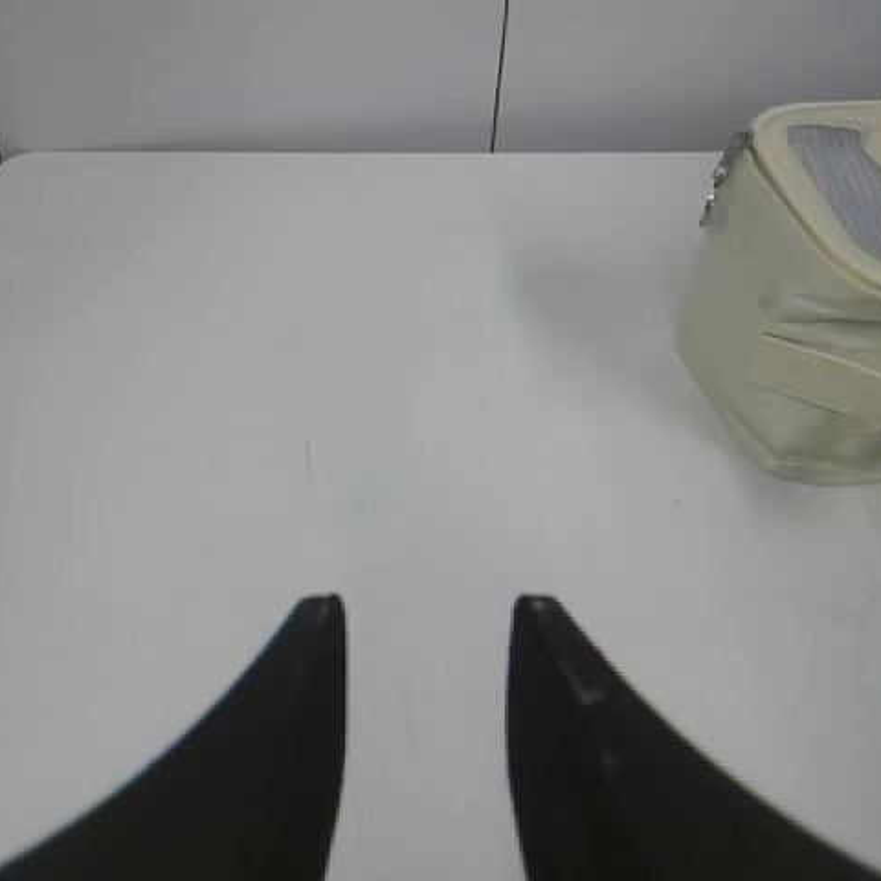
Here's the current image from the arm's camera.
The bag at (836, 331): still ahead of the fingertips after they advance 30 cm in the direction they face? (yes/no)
No.
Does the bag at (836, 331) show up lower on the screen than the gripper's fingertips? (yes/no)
No.
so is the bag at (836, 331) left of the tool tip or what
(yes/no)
No.
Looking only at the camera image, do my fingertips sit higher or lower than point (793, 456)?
Lower.
